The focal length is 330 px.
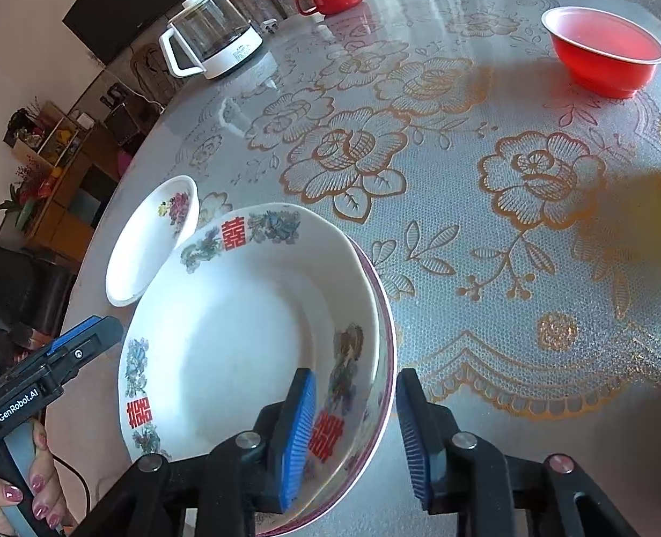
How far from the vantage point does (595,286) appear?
13.2cm

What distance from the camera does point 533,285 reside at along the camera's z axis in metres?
0.149

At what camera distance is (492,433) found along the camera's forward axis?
12.7 cm

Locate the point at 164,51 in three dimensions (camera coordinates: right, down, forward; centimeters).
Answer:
(-30.4, -39.5, 44.5)

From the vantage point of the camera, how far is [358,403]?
4.86 inches

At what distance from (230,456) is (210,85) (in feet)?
2.174

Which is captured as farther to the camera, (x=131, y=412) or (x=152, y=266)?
(x=152, y=266)

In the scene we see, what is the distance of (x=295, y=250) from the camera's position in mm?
191

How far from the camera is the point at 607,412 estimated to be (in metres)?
0.103

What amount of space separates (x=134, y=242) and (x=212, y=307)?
19.4cm

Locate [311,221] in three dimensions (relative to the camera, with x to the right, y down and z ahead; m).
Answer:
(-0.011, -0.026, 0.183)

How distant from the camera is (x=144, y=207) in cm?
34.7

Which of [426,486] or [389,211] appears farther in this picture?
[389,211]

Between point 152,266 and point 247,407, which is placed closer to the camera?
point 247,407

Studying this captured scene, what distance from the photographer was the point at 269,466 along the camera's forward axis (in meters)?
0.067

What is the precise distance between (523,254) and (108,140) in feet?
10.144

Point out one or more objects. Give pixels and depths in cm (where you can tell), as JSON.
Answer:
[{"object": "red bowl", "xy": [607, 50]}, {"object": "double-happiness plate", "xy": [234, 345], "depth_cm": 21.2}]

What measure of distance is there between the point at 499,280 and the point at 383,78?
24.6cm
